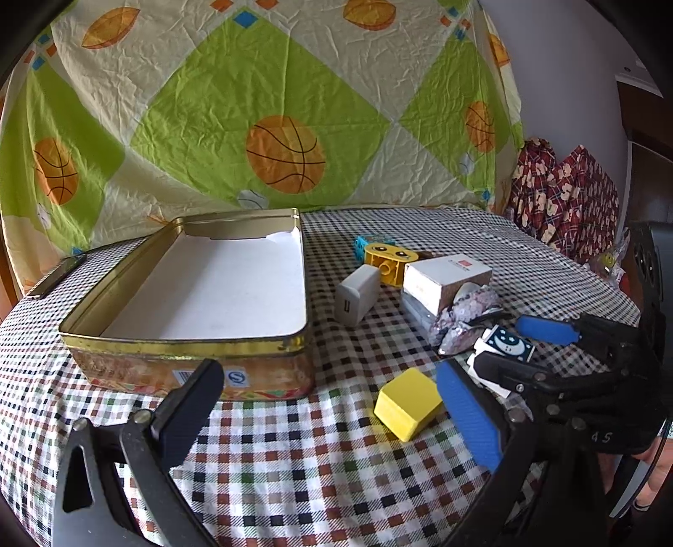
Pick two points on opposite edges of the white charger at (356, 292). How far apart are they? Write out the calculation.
Real span ≈ 5.7 cm
Endpoints: (336, 319), (377, 267)
Span in the image = √((377 − 336)² + (319 − 267)²) = 66 px
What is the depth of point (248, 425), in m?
0.128
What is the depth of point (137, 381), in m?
0.125
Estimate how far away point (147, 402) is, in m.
0.129
